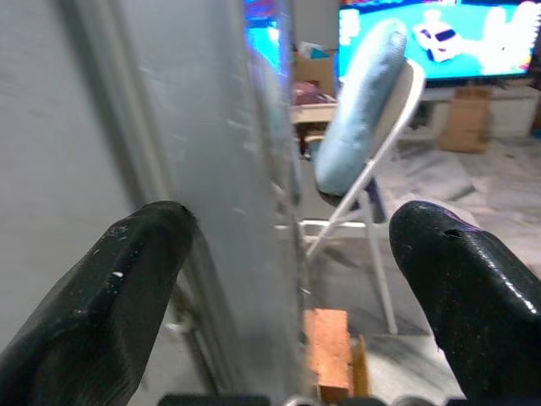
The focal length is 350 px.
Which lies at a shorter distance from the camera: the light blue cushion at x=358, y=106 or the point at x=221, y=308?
the point at x=221, y=308

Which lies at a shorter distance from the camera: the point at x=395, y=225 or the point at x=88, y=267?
the point at x=88, y=267

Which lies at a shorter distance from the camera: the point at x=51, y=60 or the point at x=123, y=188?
the point at x=51, y=60

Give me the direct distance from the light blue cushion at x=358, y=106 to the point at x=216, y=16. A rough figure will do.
80 centimeters

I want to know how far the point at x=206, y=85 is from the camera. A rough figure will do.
8 centimeters

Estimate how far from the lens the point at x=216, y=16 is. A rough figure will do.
8 centimeters

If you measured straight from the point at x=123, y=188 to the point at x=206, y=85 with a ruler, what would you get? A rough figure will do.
4 centimeters

